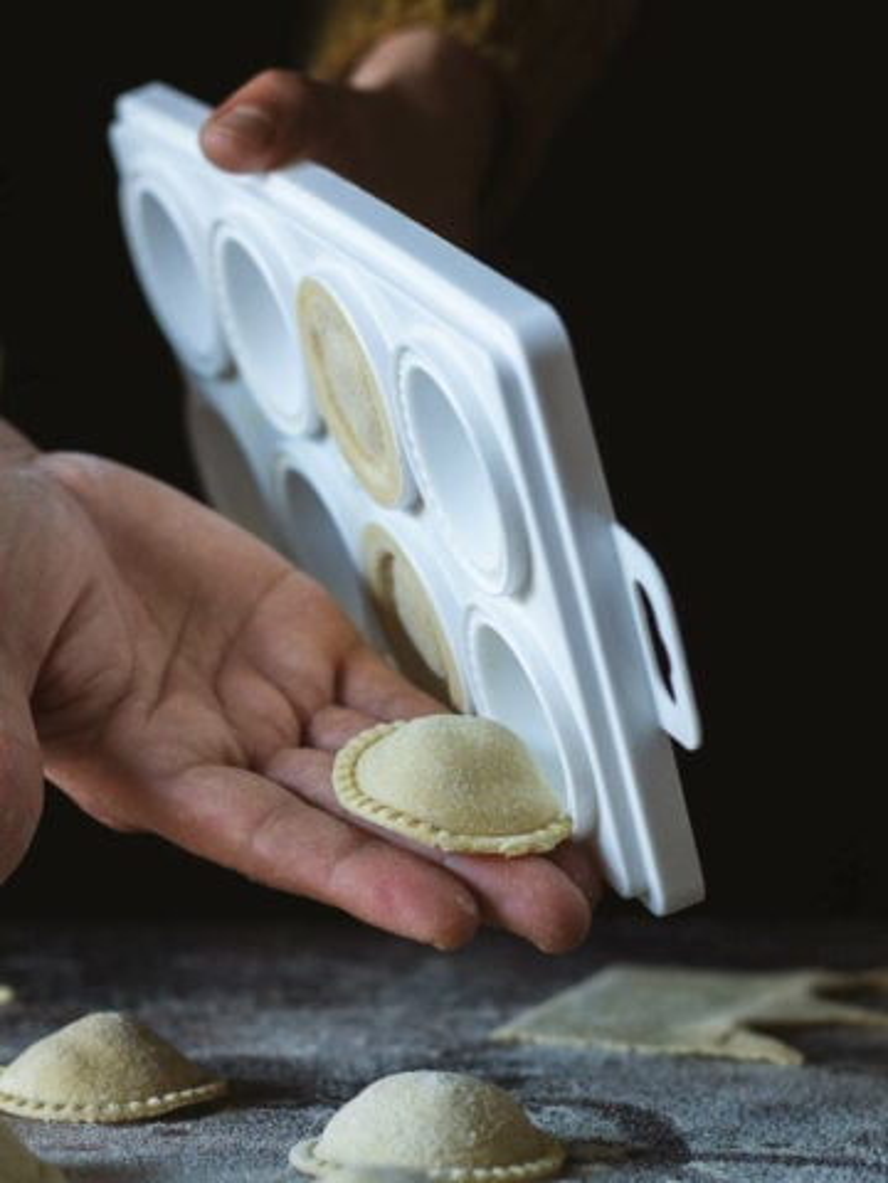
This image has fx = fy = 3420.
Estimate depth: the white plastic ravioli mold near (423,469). 33.0 inches
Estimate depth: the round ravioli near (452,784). 32.1 inches
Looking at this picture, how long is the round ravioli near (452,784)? 2.3 inches
